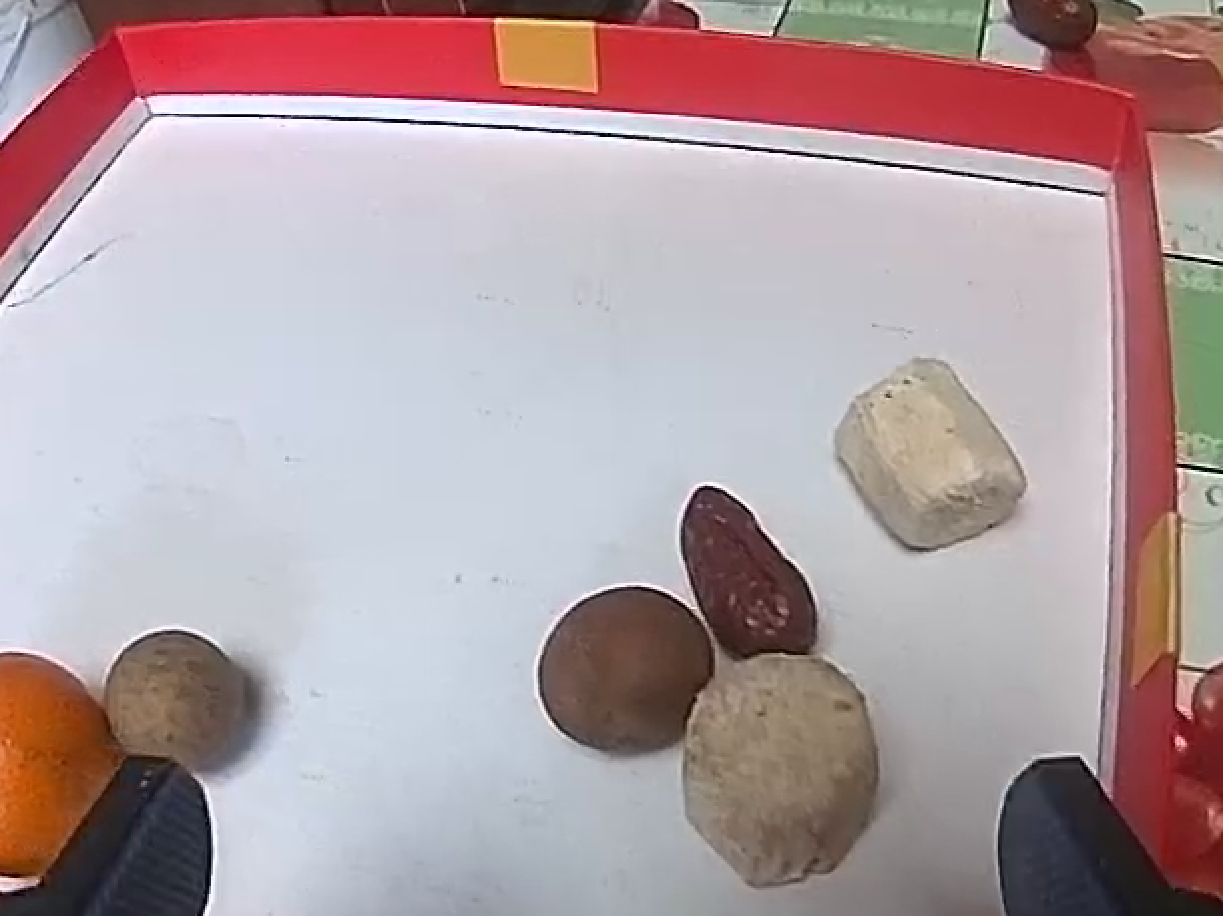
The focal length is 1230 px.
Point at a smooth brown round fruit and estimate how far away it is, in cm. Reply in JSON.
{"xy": [624, 668], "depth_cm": 16.9}
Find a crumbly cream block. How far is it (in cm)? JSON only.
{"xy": [927, 458], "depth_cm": 18.7}
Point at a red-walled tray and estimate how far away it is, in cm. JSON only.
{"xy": [1154, 371], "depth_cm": 19.2}
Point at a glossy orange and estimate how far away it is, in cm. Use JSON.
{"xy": [10, 755], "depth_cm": 16.0}
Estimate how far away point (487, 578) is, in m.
0.206
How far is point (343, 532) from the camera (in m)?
0.216
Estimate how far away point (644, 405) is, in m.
0.228
